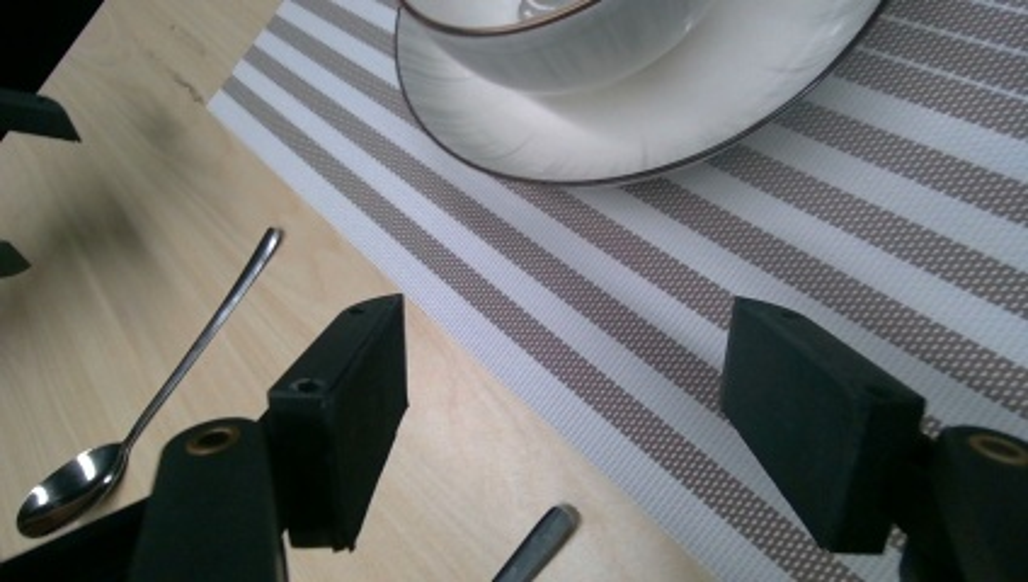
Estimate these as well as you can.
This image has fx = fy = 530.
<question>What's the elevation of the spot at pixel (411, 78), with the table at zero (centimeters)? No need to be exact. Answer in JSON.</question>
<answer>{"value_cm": 3}</answer>
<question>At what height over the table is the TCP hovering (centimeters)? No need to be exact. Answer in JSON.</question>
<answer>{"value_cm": 7}</answer>
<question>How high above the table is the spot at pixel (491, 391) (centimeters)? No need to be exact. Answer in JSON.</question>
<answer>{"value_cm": 0}</answer>
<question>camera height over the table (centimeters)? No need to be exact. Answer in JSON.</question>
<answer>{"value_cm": 17}</answer>
